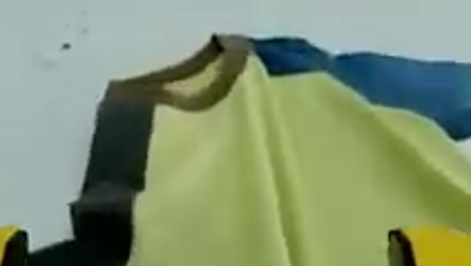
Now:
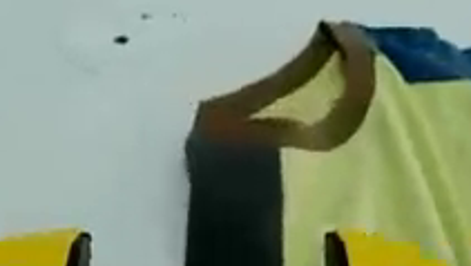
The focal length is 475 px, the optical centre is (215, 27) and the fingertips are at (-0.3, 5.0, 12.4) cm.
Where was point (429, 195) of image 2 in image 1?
[267, 156]
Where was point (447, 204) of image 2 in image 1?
[282, 163]
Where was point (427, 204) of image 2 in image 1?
[264, 163]
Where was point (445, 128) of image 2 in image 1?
[295, 107]
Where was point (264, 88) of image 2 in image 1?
[159, 76]
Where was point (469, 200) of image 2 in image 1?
[305, 160]
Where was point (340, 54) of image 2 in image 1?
[223, 56]
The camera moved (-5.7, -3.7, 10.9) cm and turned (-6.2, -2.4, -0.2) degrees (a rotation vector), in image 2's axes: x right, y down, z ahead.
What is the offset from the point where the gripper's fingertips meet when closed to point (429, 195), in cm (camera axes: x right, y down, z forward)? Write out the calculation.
Match in image 1: (267, 156)
Lens distortion: too large to triangulate
Depth by eye: about 20.2 cm
Right of the camera: about 10.3 cm
Down from the camera: about 8.1 cm
From the fingertips = (right, down, depth) - fingertips = (10.3, 8.1, 20.2) - (-0.3, 5.0, 12.4) = (10.6, 3.1, 7.8) cm
Would closing now pinch that exact spot? no
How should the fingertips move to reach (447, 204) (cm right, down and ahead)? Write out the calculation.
Match in image 1: (282, 163)
Lens distortion: too large to triangulate
Depth by eye: about 20.0 cm
Right of the camera: about 11.3 cm
Down from the camera: about 8.6 cm
From the fingertips = (right, down, depth) - fingertips = (11.3, 8.6, 20.0) - (-0.3, 5.0, 12.4) = (11.6, 3.6, 7.6) cm
Would closing now pinch that exact spot? no
